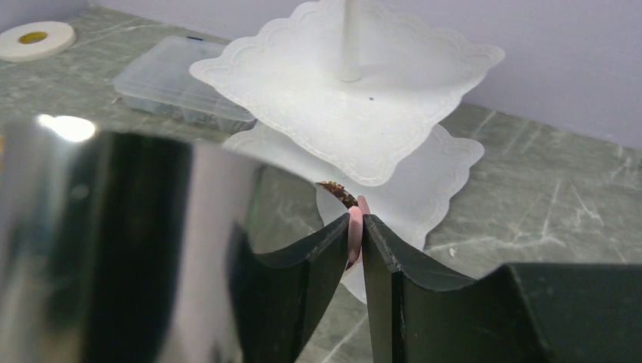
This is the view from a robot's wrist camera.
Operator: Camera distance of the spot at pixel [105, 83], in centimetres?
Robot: About 50.0 centimetres.
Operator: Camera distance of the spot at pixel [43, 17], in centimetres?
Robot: About 62.2 centimetres.
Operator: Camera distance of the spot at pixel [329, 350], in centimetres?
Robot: About 26.9 centimetres.
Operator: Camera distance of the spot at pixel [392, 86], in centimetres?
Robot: About 27.9 centimetres.
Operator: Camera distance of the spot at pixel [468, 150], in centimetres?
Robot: About 39.0 centimetres.
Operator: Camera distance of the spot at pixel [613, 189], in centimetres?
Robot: About 38.1 centimetres.
